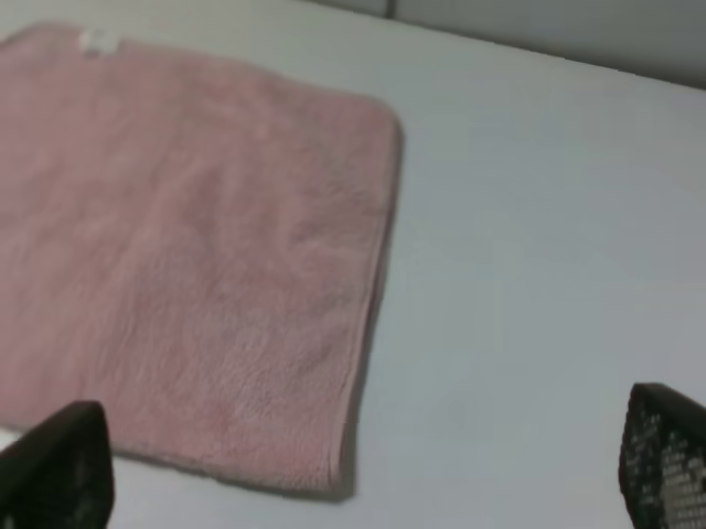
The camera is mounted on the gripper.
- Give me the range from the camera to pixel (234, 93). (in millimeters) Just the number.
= 542
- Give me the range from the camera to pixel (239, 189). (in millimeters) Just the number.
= 495
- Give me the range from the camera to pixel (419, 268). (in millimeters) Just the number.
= 477
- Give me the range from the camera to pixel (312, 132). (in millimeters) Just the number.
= 523
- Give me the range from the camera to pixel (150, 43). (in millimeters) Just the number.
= 574
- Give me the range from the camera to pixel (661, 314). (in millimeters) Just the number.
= 472
